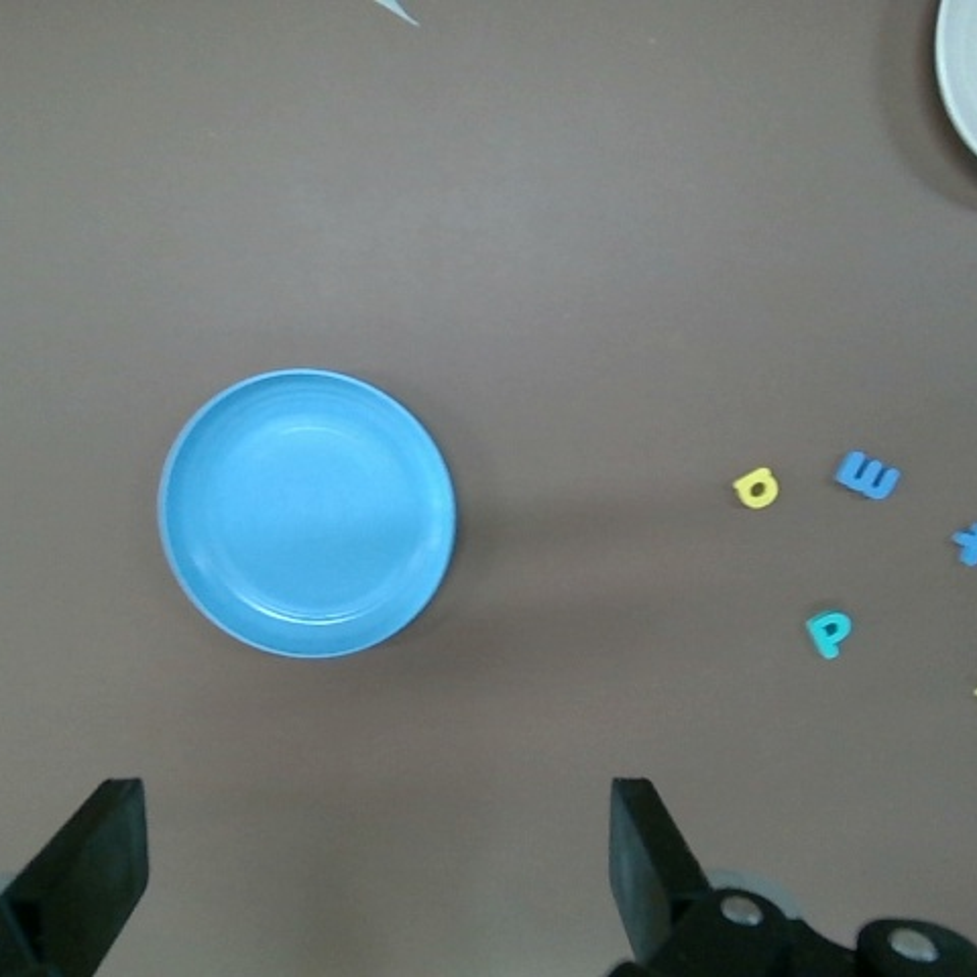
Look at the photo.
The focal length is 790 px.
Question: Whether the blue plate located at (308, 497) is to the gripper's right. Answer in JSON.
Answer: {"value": false}

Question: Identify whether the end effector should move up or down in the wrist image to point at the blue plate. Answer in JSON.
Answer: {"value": "up"}

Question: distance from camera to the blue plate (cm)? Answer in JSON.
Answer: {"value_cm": 54.3}

